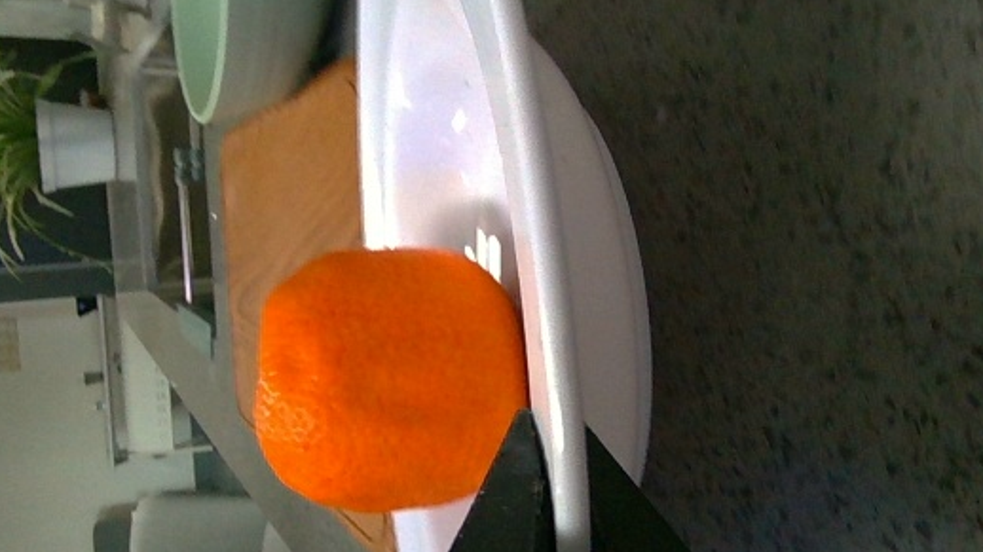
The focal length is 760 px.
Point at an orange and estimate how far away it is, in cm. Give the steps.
Pixel: (393, 357)
Edges: (390, 251), (390, 509)
Size in the image = 509 - 251 = 258 px
Physical size ≈ 6.1 cm
Depth = focal length × physical size / size in the image = 760 × 6.1 / 258 = 18.0 cm
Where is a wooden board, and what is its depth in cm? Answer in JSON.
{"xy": [287, 167], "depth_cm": 37.9}
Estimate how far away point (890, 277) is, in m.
0.127
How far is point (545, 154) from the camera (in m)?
0.078
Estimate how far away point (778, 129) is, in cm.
14.4
